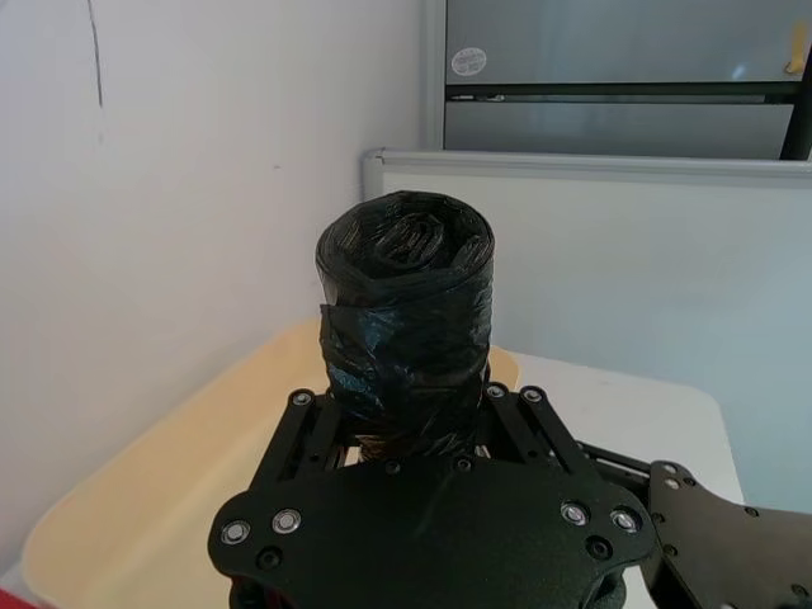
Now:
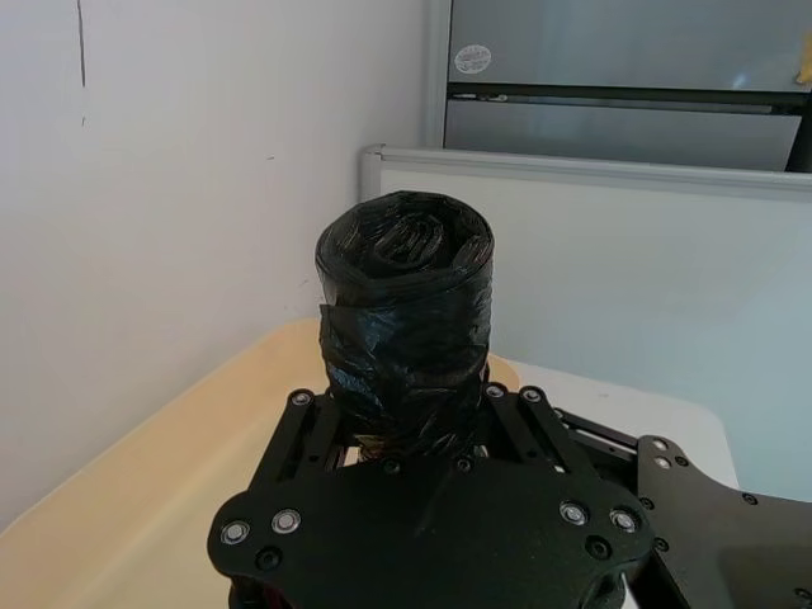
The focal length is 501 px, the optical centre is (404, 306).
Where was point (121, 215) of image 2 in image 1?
[135, 223]
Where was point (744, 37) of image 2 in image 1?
[737, 29]
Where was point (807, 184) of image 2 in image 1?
[800, 172]
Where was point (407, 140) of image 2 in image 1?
[408, 142]
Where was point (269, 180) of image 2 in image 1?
[274, 186]
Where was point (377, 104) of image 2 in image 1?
[376, 109]
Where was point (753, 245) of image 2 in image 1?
[749, 233]
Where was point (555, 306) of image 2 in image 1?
[556, 300]
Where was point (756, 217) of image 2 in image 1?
[751, 206]
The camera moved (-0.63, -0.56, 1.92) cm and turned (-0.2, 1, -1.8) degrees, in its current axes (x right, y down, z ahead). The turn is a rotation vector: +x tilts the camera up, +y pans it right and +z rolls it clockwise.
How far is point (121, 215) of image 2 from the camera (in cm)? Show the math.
Same point in image 1: (135, 223)
Lens distortion: small
Corrected for the turn = (135, 223) rotated by (0.2, -1, 1.8) degrees = (126, 212)
Disparity in x = 126 - 121 = 5 px, too small to triangulate
Estimated depth ≈ 37.4 cm
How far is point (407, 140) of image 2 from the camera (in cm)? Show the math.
Same point in image 1: (408, 142)
Lens distortion: small
Corrected for the turn = (408, 142) rotated by (0.2, -1, 1.8) degrees = (404, 140)
Disparity in x = 404 - 407 = -3 px, too small to triangulate
Estimated depth ≈ 84.3 cm
